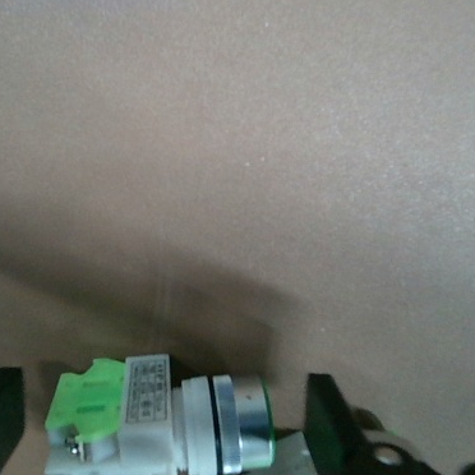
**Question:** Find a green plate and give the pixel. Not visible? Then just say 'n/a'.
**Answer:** n/a

**Question:** Say whether the button at column 155, row 429 is less than 20mm from the pincer tips. Answer yes or no. Not visible? Then just say 'n/a'.
**Answer:** no

